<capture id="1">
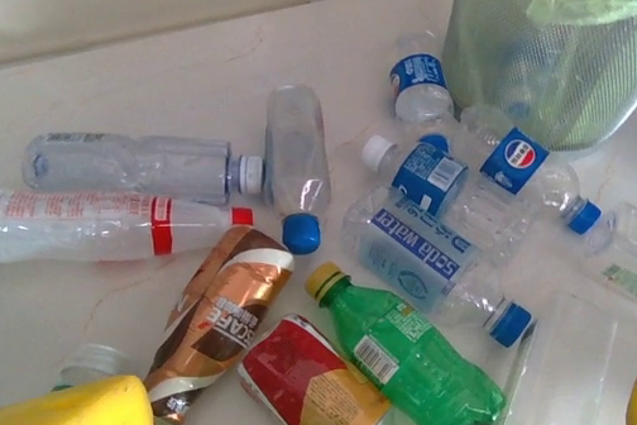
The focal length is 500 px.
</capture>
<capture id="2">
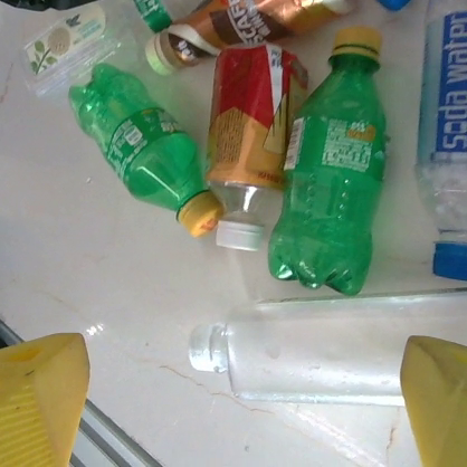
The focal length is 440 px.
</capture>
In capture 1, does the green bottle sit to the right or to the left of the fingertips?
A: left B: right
B

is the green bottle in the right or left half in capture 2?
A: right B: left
A

